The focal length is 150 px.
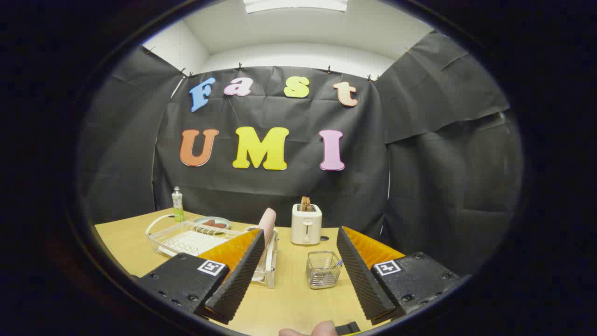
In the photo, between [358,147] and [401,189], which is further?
[358,147]

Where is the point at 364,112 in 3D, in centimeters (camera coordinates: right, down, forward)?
(47.0, -51.5, 98.4)

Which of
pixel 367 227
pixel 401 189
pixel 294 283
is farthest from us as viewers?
pixel 367 227

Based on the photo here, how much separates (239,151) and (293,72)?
85.5 centimetres

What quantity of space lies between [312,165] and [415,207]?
691mm

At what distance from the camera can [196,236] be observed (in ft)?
1.39

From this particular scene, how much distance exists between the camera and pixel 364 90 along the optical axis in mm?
1006

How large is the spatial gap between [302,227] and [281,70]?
1264 mm

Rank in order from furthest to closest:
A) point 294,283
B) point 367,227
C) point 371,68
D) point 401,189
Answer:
point 371,68 > point 367,227 > point 401,189 > point 294,283

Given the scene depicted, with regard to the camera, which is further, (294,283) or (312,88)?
(312,88)

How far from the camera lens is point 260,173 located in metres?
0.89

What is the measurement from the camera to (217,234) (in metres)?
0.54

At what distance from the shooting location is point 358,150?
980mm

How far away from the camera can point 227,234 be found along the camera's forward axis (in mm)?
558

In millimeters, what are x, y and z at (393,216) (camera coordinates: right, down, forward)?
(597, 338, 819)

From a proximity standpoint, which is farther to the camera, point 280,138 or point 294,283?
point 280,138

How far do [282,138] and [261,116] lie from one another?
229mm

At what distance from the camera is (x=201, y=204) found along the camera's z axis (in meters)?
0.81

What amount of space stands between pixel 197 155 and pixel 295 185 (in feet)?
2.29

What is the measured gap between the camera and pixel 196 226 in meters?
0.46

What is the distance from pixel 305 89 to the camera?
968 mm

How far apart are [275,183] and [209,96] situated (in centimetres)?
91.9

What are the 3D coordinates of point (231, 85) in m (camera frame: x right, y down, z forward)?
(-0.548, -0.763, 0.869)
